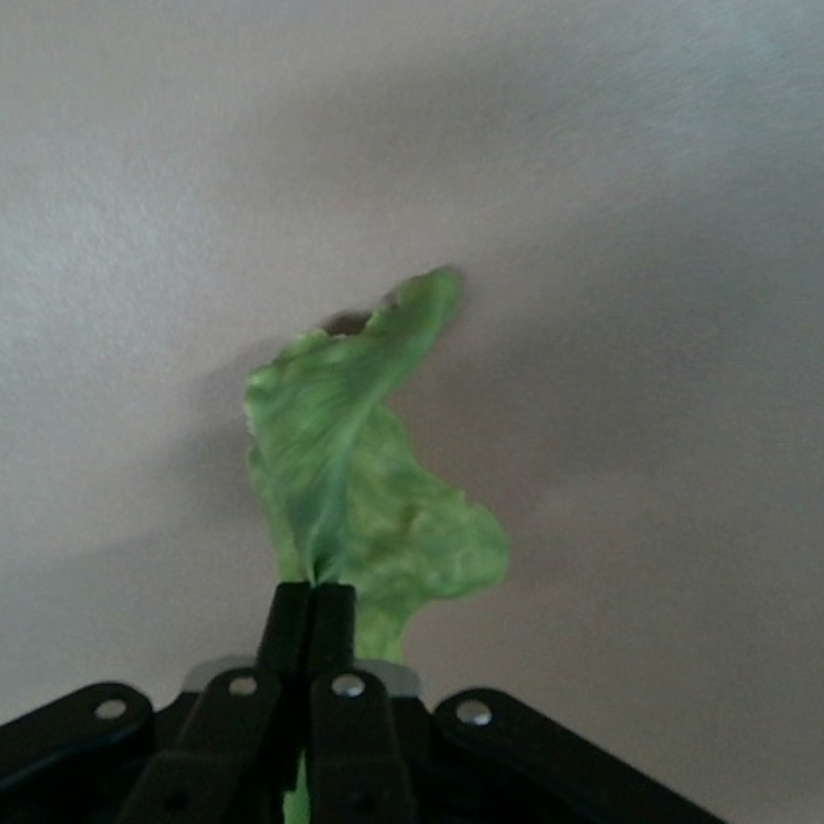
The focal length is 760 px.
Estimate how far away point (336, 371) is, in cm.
19.4
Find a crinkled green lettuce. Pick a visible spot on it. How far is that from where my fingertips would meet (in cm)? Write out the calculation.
Where the fingertips would meet: at (314, 649), depth ≈ 16.4 cm
Crinkled green lettuce: at (366, 520), depth ≈ 18.3 cm
Ahead = object depth - fingertip depth = 18.3 - 16.4 = 1.9 cm
Right of the fingertips ≈ 1.1 cm
Down from the fingertips ≈ -2.4 cm
Distance = sqrt(ahead^2 + right^2 + down^2) = sqrt(1.9^2 + 1.1^2 + (-2.4)^2) = 3.3 cm
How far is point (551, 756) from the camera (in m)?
0.101
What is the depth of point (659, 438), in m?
0.231
